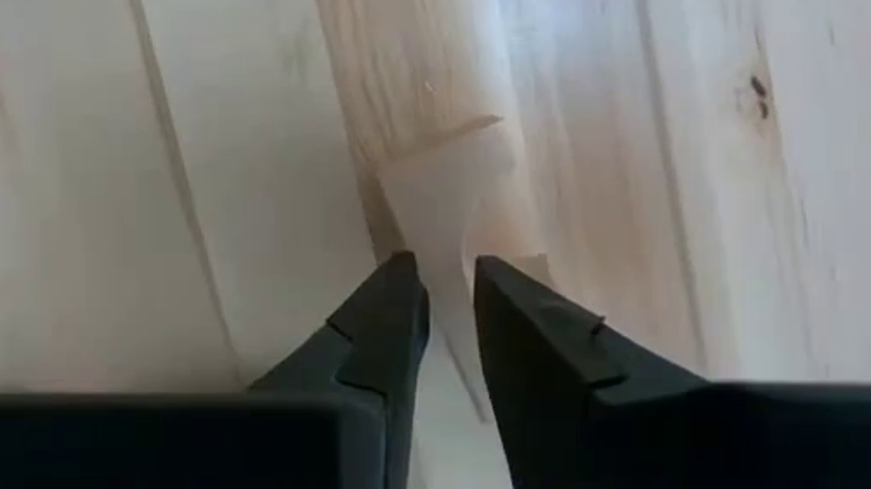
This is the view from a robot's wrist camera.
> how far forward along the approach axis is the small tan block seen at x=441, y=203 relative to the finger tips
0.037 m
